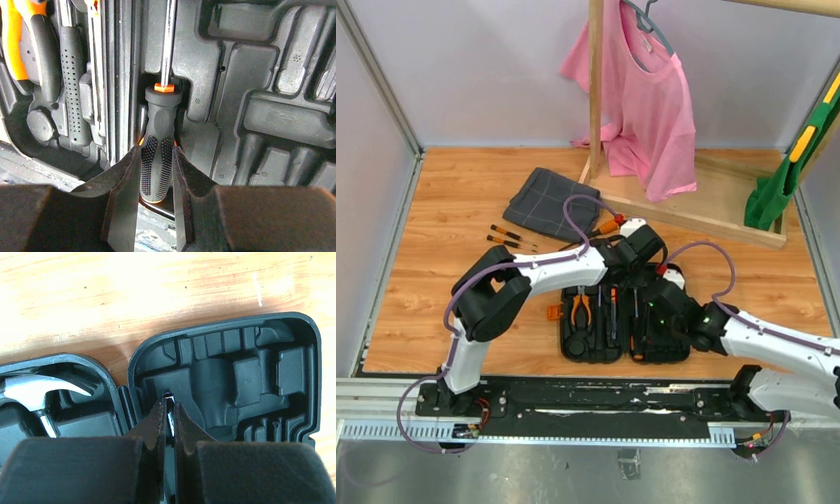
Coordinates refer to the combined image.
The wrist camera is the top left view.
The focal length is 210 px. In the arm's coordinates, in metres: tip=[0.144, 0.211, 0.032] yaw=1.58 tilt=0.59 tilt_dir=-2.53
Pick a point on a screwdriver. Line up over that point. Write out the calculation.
Screwdriver: at (156, 121)
Where the gripper would land: (157, 151)
Error right in the image ≈ 0.002 m
Error up in the image ≈ 0.025 m
Image right, in the arm's axes = (cos(yaw), sin(yaw)) = (cos(1.58), sin(1.58)) = (-0.009, 1.000)
Image up, in the arm's axes = (-sin(yaw), cos(yaw)) = (-1.000, -0.009)
Move = error right * image right + error up * image up = 0.002 * (-0.009, 1.000) + 0.025 * (-1.000, -0.009) = (-0.025, 0.002) m
Target = tip + move = (0.144, 0.211) + (-0.025, 0.002) = (0.119, 0.213) m
Length of the move = sqrt((-0.025)^2 + 0.002^2) = 0.025 m
Lined up to begin with (within 0.02 m)? 0.025 >= 0.02, so no
